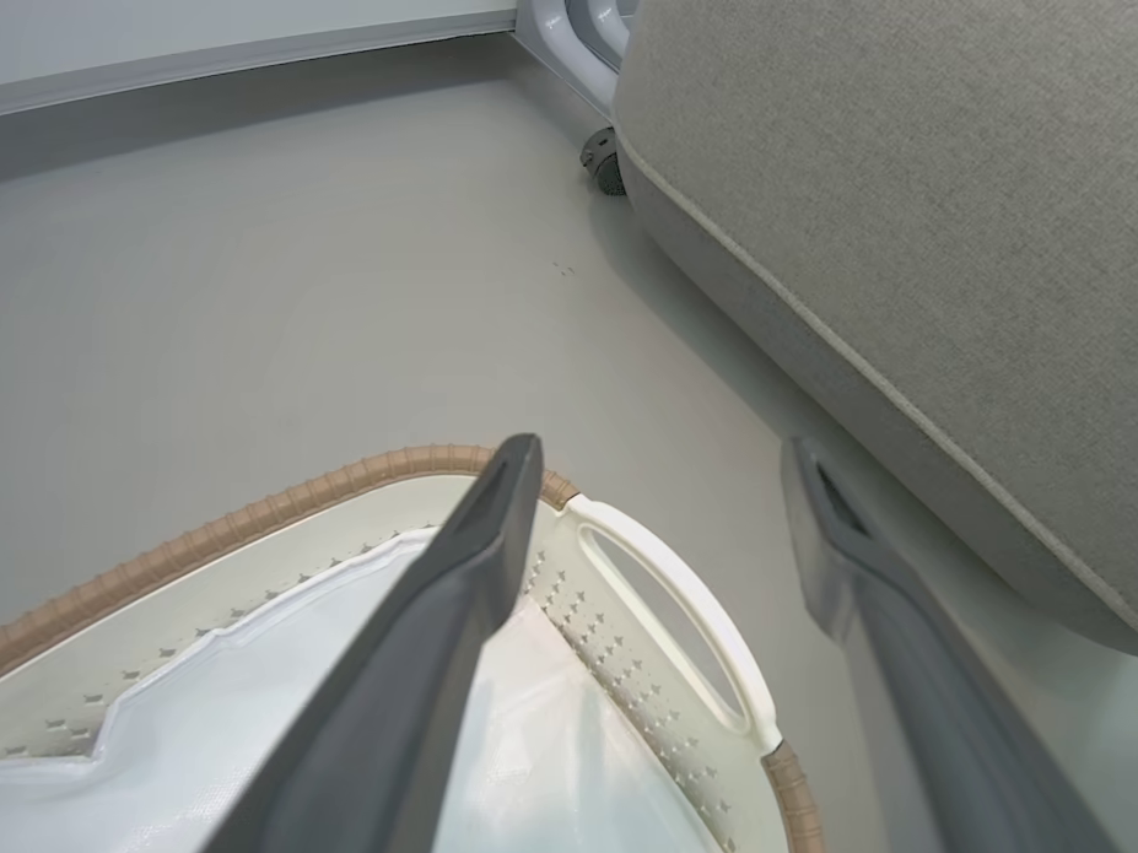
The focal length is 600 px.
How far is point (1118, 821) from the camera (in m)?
0.383
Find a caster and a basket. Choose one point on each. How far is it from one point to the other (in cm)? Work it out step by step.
Caster: at (591, 155), depth ≈ 56.2 cm
Basket: at (19, 695), depth ≈ 17.0 cm
Gap across the image ≈ 36.3 cm
Depth gap = 56.2 − 17.0 = 39.2 cm
Straight-line distance = √(gap across the image² + depth gap²) = √(36.3² + 39.2²) = 53.4 cm
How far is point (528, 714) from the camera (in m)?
0.271
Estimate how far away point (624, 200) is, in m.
0.585
